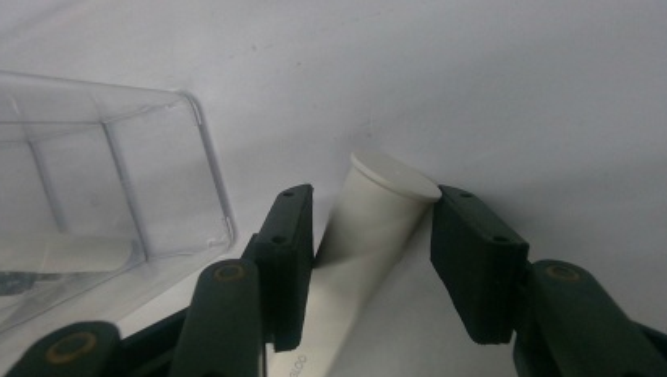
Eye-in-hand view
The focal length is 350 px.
The real-world distance between the white marker located at <373, 232> and the point at <97, 266> is approximately 4.6 in.
From where the picture was taken, the white marker located at <373, 232> is about 3.6 in away.
Between the point at <633, 222> and the point at <277, 322>, the distance is 3.8 in.
The camera is separated from the point at <203, 287> by 2.6 in.
In this image, the depth of the point at <288, 324> is roughly 2.8 in.
The point at <203, 287> and the point at <288, 324> are 0.8 in apart.
